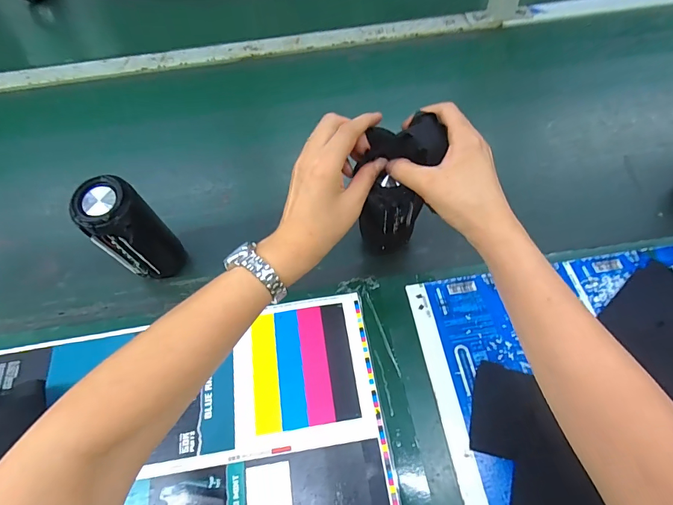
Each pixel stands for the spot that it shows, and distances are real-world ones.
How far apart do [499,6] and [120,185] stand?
703 millimetres

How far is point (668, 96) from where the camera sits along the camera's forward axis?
61.6 cm

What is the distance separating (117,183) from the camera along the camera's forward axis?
0.391 m

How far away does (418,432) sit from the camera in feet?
1.266

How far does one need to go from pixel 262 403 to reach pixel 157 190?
1.075 ft

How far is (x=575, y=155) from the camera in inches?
23.12

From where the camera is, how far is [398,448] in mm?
379

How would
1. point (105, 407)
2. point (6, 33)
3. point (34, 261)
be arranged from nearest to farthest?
point (105, 407) < point (34, 261) < point (6, 33)

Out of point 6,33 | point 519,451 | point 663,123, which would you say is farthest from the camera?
point 6,33

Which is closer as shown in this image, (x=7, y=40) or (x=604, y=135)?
(x=604, y=135)

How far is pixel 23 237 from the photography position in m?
0.540

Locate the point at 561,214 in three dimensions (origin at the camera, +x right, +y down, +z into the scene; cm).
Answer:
(34.6, -5.8, 60.4)

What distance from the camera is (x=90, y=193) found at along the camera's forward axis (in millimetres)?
387

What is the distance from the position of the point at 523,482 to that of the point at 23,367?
531 millimetres

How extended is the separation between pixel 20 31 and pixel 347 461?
53.92 inches

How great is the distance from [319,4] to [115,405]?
3.450 feet

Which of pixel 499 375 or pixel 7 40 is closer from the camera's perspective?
pixel 499 375

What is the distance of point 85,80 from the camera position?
0.690m

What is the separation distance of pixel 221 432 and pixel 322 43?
2.132ft

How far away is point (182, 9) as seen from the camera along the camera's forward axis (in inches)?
41.62

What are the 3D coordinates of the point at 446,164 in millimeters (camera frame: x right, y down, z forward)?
(93, -75, 335)

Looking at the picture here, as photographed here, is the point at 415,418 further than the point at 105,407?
Yes

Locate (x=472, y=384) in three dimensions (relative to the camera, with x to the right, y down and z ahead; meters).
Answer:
(0.141, 0.137, 0.408)
